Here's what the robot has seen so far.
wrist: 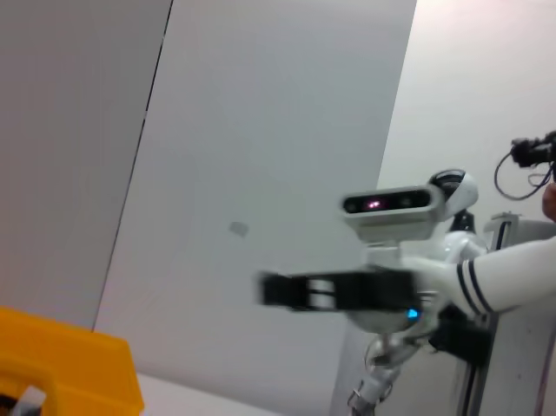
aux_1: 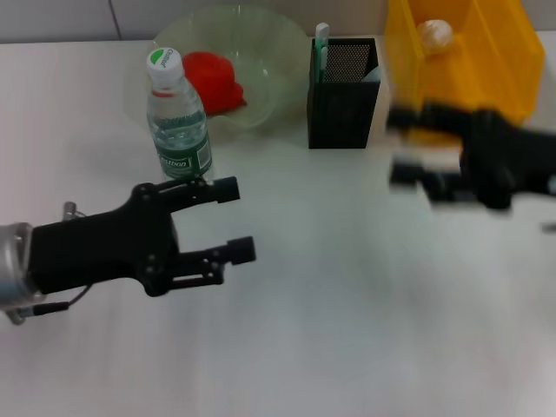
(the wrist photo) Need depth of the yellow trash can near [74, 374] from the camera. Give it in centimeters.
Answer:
Looks like 54 cm.
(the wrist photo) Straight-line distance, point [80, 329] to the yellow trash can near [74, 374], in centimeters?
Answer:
Just about 4 cm.
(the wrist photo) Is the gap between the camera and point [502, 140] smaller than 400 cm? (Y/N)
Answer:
Y
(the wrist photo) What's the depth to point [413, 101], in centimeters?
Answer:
It's roughly 248 cm from the lens.
